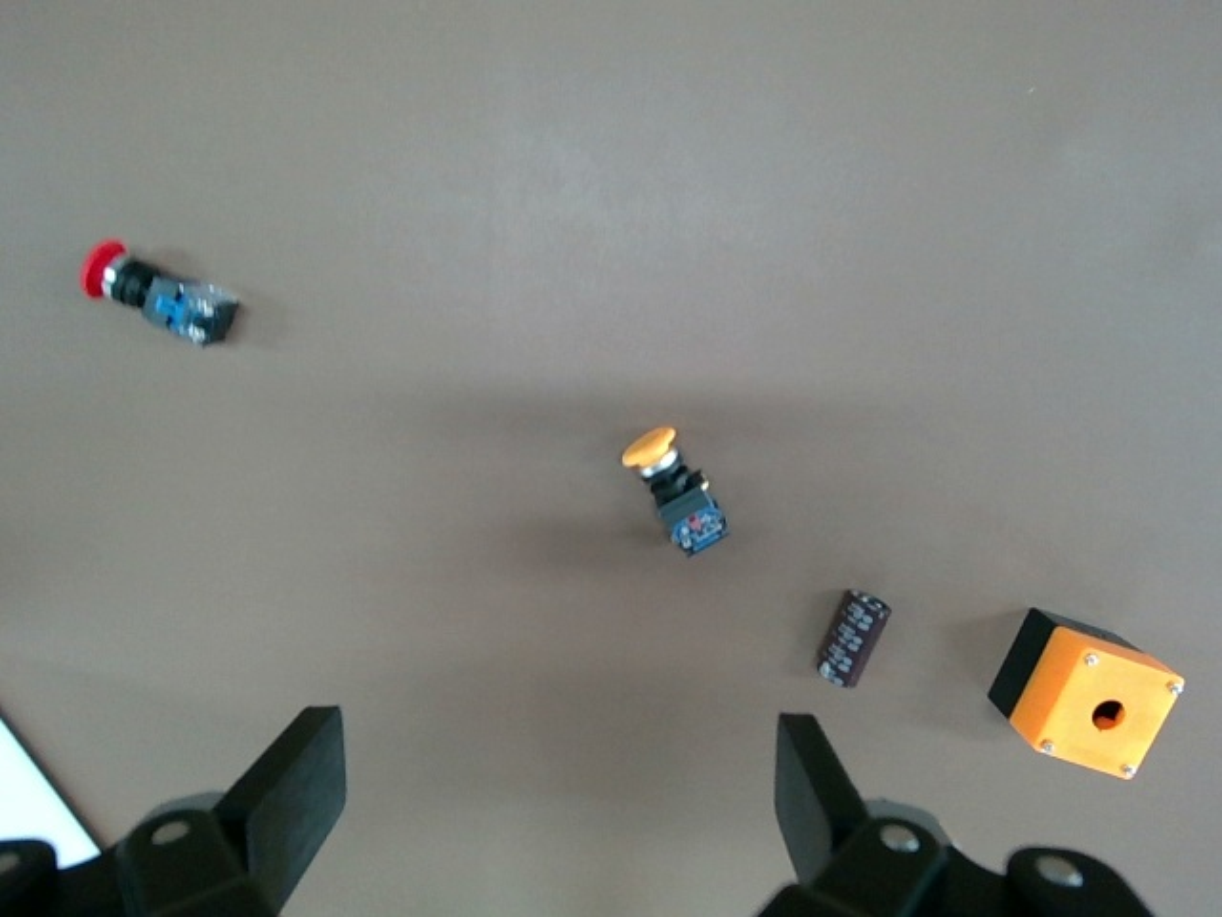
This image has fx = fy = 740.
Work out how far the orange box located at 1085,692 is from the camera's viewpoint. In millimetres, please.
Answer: Approximately 469 mm
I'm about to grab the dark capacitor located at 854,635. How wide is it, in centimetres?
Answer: Approximately 3.1 cm
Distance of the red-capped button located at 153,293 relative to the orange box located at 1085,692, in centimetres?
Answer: Approximately 62.9 cm
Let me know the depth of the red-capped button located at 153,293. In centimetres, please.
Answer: Approximately 43.8 cm
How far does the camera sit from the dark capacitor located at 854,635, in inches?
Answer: Approximately 19.7 in
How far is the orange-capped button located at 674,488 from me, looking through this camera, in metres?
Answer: Approximately 0.476 m
